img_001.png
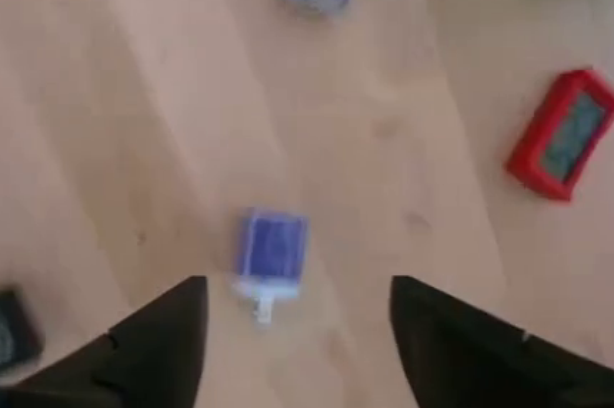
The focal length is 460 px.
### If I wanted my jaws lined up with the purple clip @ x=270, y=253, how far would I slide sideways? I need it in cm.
left: 0.3 cm

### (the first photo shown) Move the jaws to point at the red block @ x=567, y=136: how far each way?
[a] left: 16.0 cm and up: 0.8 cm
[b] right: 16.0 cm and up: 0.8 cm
b

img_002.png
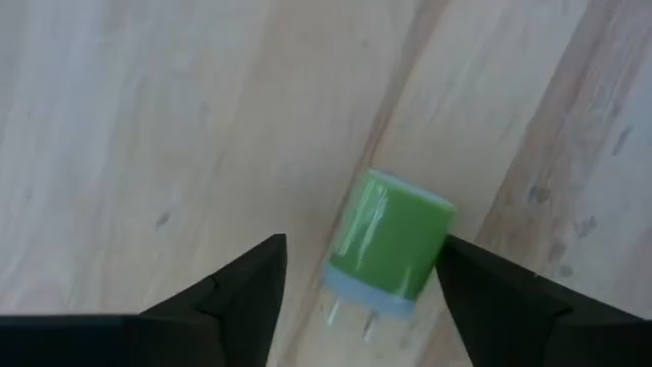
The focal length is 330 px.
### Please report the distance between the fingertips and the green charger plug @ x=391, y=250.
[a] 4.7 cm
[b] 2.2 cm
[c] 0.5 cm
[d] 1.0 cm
b

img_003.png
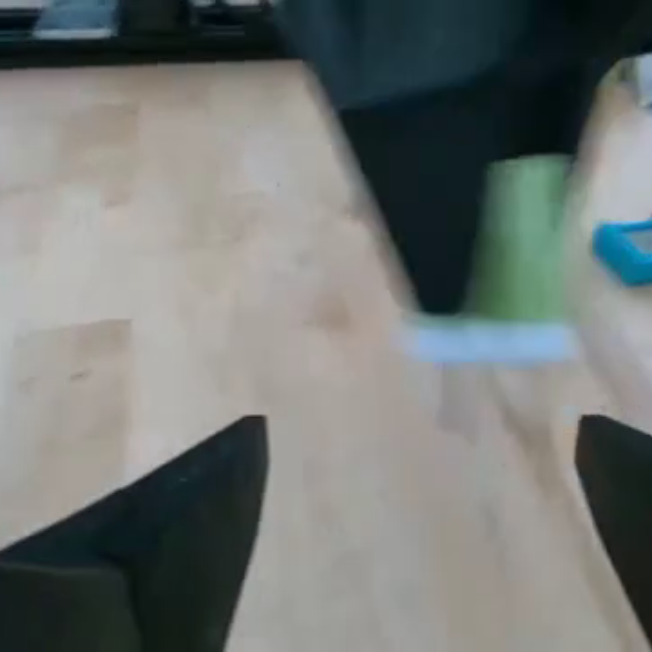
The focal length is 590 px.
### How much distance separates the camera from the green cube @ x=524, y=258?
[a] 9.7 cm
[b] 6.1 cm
a

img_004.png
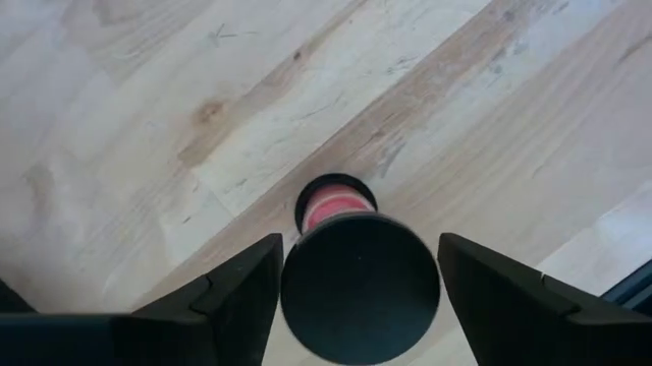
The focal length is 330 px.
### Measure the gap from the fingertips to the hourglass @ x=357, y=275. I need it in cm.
1.4 cm

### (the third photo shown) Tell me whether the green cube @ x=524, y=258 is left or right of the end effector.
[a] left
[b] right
b

